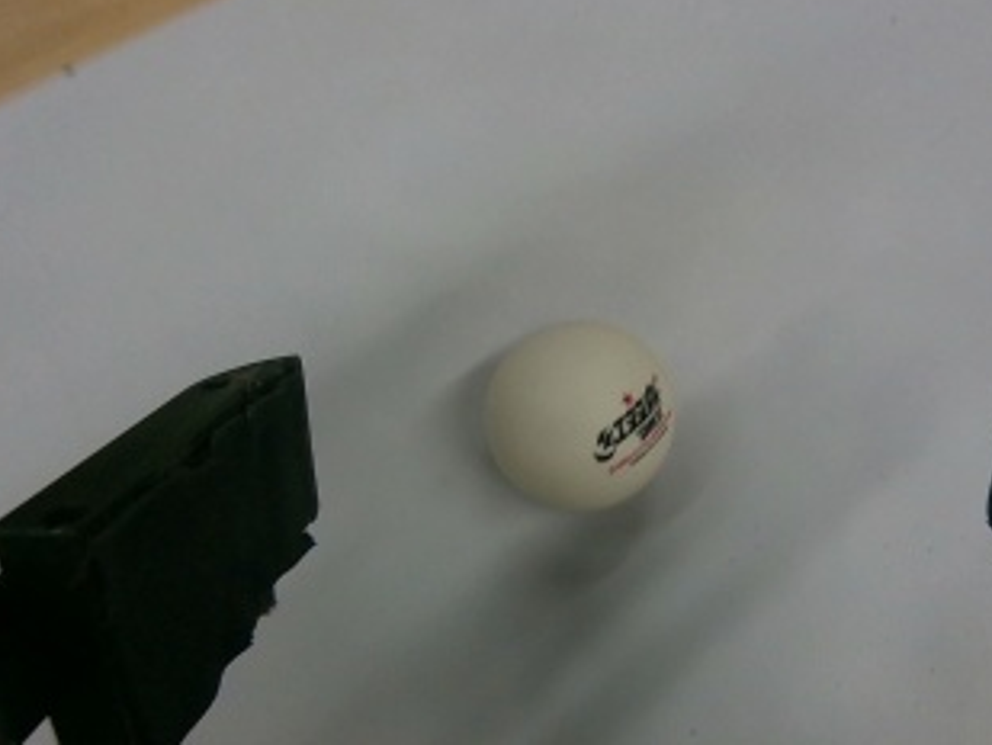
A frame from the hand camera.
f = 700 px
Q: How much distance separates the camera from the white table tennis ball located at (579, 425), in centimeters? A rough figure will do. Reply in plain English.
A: In this image, the depth of the white table tennis ball located at (579, 425) is roughly 13 cm.
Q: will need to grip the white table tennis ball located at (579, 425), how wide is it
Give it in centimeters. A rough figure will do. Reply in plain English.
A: To fit around the white table tennis ball located at (579, 425), the fingers should spread 4 cm.
